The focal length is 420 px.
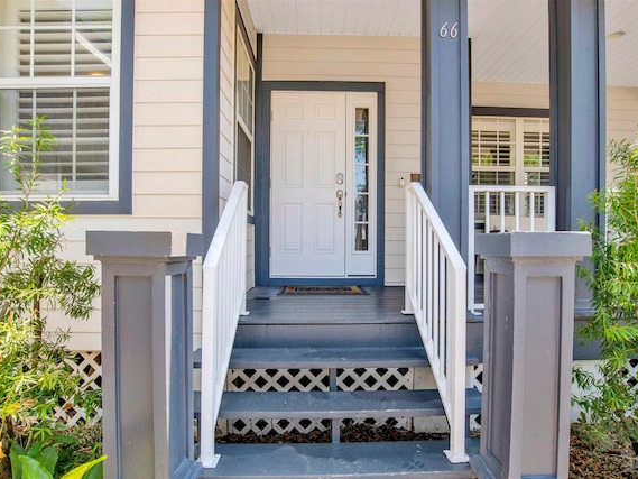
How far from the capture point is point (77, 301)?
208 centimetres

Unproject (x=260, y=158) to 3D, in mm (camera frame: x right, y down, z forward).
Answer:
(-624, -867, 4545)

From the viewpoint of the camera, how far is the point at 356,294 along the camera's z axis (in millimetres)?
3837

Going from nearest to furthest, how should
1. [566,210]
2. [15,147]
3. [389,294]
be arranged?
1. [15,147]
2. [566,210]
3. [389,294]

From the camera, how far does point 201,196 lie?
2746 mm

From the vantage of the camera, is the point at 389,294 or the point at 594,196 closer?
the point at 594,196

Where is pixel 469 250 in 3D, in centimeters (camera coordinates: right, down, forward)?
(100, 7, 278)

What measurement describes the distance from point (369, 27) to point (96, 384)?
407 centimetres

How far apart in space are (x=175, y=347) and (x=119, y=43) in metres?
2.13

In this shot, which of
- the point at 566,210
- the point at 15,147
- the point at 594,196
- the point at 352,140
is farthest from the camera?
the point at 352,140

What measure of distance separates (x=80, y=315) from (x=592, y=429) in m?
2.76

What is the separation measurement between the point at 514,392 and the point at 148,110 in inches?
103

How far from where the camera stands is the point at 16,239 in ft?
6.20

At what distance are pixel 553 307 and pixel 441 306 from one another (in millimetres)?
714

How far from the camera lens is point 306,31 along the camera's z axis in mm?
4495

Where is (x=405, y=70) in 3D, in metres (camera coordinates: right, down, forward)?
(0.95, -1.86, 4.63)

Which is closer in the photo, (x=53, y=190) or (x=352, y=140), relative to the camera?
(x=53, y=190)

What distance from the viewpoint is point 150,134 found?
2761 mm

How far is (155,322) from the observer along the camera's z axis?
162 centimetres

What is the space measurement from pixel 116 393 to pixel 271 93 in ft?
12.0

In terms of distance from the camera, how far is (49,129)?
2.84 meters

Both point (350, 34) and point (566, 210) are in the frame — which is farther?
point (350, 34)

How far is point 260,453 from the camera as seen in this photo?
212cm
